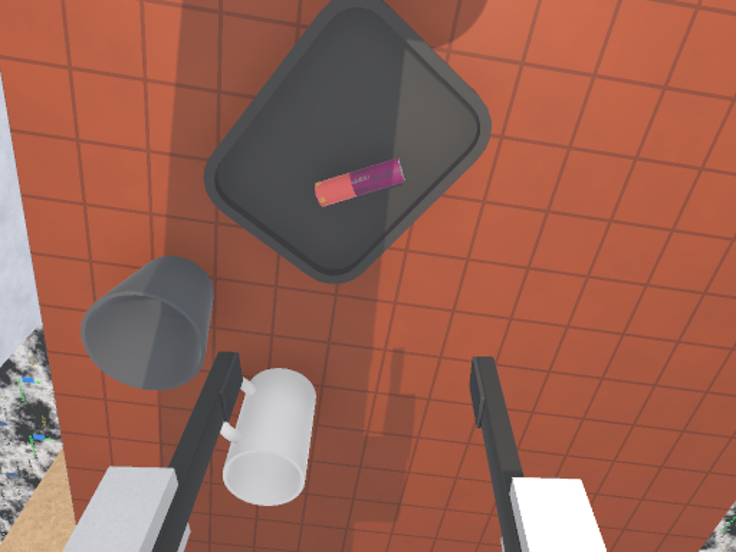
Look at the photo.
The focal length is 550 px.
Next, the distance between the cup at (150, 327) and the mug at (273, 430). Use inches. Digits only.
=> 5.4
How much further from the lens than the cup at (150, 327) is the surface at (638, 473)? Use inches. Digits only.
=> 4.5
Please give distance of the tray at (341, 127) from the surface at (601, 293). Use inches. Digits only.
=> 10.3
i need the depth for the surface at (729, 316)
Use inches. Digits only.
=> 19.0
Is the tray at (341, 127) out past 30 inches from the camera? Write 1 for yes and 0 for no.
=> 0
